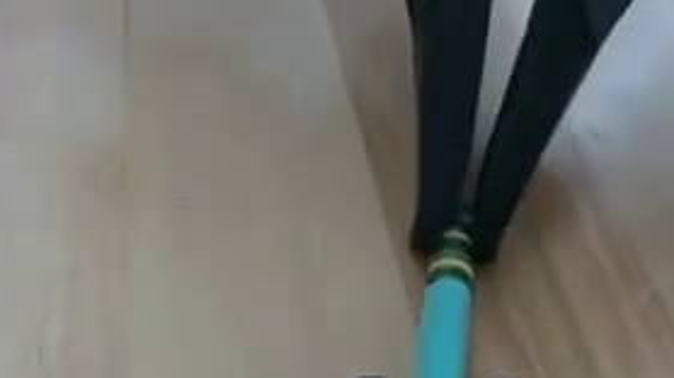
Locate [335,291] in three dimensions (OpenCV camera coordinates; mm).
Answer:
(0, 17, 126)

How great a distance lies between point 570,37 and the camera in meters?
0.127

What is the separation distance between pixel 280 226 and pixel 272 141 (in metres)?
0.020

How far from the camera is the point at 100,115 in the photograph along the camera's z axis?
0.147 metres

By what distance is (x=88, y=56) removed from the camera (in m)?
0.157

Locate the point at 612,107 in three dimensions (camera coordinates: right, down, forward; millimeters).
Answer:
(58, -17, 167)

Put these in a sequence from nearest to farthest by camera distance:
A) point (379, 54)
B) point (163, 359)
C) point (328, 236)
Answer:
point (163, 359)
point (328, 236)
point (379, 54)

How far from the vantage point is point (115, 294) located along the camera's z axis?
0.392 feet

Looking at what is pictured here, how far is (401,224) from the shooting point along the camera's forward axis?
0.453 ft

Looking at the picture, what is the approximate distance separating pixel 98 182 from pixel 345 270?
0.145ft

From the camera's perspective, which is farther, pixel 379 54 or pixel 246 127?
pixel 379 54

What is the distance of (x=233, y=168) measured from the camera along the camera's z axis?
14.2 centimetres

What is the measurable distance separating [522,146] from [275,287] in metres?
0.045

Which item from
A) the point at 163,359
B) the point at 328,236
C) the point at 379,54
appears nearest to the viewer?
the point at 163,359

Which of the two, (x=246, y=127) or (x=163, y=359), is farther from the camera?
(x=246, y=127)

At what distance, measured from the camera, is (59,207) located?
130mm

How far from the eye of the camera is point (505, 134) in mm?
125

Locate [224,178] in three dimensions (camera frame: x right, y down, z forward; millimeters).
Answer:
(-20, -2, 140)

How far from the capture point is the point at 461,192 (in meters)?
0.128

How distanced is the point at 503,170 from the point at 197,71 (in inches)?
2.60

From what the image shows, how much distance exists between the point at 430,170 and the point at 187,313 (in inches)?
1.74

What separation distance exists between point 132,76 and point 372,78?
0.047 m
